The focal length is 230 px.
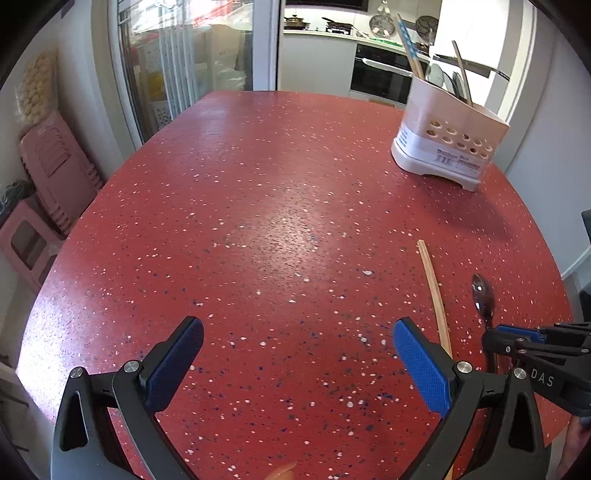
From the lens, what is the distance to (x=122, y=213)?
20.5 centimetres

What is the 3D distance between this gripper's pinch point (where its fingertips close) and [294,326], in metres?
0.027

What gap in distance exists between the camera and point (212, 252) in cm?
18.3

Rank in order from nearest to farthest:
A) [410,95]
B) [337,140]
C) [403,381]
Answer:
1. [403,381]
2. [410,95]
3. [337,140]

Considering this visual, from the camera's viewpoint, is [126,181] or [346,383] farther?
[126,181]

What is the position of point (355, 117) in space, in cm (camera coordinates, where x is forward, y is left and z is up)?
(39.0, -11.5, 27.2)

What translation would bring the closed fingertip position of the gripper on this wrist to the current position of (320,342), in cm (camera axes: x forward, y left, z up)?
(1.6, -1.5, -2.6)

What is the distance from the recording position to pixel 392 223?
0.705 feet

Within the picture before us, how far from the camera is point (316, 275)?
0.578 feet

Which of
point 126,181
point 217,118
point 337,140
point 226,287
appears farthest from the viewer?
point 217,118

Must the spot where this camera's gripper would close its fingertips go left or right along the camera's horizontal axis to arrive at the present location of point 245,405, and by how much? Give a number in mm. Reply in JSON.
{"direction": "left", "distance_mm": 33}

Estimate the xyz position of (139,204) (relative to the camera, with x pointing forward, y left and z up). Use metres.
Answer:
(0.214, 0.185, 0.056)

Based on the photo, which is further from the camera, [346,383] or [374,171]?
[374,171]

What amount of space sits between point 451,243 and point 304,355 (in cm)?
19.1

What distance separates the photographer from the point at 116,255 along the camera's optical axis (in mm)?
173

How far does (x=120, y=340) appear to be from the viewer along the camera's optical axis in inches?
5.08

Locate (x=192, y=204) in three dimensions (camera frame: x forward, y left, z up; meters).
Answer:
(0.216, 0.111, 0.050)

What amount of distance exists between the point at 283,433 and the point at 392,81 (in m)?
2.092

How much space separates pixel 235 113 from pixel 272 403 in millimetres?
459

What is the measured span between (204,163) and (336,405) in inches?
11.63

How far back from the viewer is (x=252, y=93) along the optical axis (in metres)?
0.470

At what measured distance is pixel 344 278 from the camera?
0.578 feet

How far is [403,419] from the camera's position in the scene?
11.3 cm

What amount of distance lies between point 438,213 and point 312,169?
0.161 metres

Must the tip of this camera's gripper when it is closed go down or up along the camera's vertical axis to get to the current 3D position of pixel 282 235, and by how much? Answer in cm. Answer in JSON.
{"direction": "up", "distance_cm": 5.0}

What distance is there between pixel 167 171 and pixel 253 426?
29.6 centimetres

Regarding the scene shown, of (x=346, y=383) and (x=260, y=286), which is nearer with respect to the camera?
(x=346, y=383)
